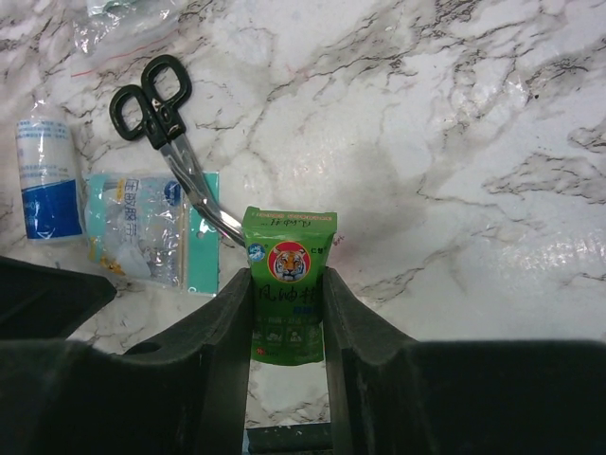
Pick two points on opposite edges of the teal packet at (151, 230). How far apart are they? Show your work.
True size ≈ 6.6 cm
Edge pixels: (149, 279), (155, 176)
Size in the image = √((155 - 149)² + (279 - 176)²) = 103 px
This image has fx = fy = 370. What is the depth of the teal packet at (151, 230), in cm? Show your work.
Distance = focal length × true size / size in the image = 370 × 6.6 / 103 = 23.7 cm
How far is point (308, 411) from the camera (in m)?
0.229
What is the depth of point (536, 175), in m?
0.175
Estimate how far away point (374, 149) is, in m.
0.197
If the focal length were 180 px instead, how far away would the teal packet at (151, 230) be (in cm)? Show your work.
Distance = focal length × true size / size in the image = 180 × 6.6 / 103 = 11.5 cm
